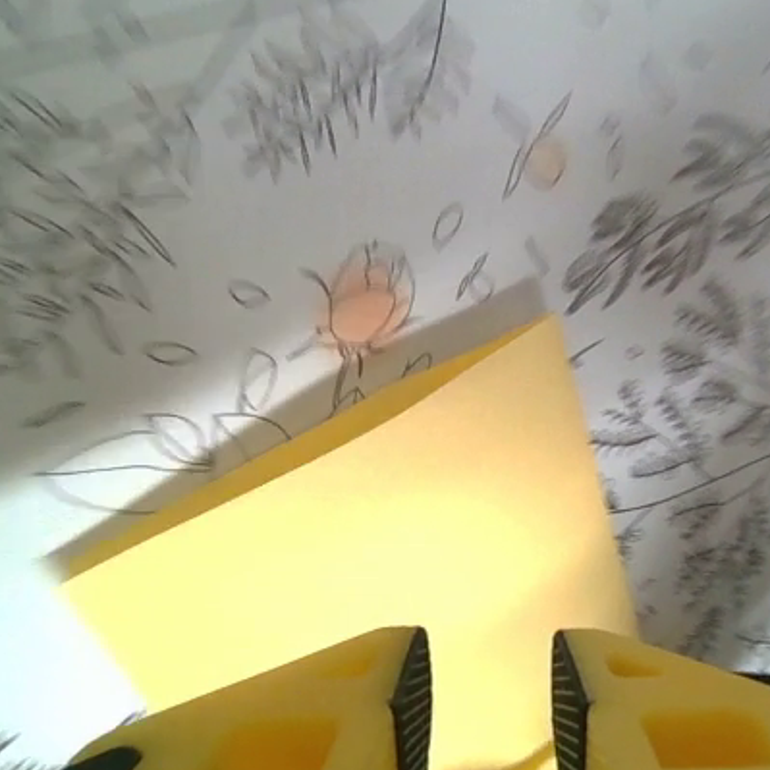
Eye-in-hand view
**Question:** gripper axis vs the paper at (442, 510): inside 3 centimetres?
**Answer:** yes

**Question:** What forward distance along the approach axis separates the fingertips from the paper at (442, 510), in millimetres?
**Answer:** 57 millimetres

